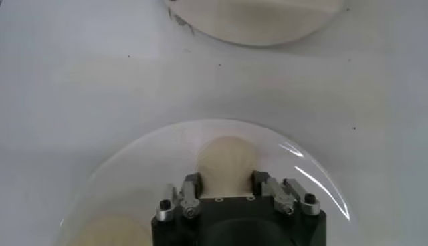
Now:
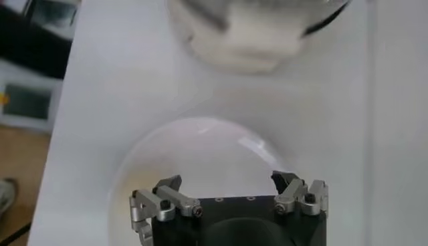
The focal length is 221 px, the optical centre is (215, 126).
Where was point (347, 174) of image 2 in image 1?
out of view
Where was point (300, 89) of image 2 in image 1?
[353, 69]
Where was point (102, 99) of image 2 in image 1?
[49, 101]
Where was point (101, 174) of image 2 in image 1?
[47, 224]
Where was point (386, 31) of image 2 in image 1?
out of view
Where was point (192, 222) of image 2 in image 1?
on the gripper
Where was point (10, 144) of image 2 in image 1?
out of view
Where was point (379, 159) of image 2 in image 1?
out of view
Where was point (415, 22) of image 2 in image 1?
out of view
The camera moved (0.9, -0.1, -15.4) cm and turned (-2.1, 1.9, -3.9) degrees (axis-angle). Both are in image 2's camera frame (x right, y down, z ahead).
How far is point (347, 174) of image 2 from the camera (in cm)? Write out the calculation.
Same point in image 1: out of view, so can't triangulate
Depth: about 45.4 cm
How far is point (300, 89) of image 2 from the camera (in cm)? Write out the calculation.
Same point in image 1: (353, 69)
Lens distortion: small
With the camera's turn undone = (353, 69) rotated by (2.1, -1.9, 3.9) degrees = (348, 71)
Parallax in x = 348 - 300 = 48 px
Pixels from centre = 348 - 215 = 133 px
Depth = (focal length * move right - pixels from centre * move ahead) / parallax = (221 * 0.9 - 133 * (-15.4)) / 48 = (198.9 - (-2048.2)) / 48 = 2247.1 / 48 = 46.8 cm
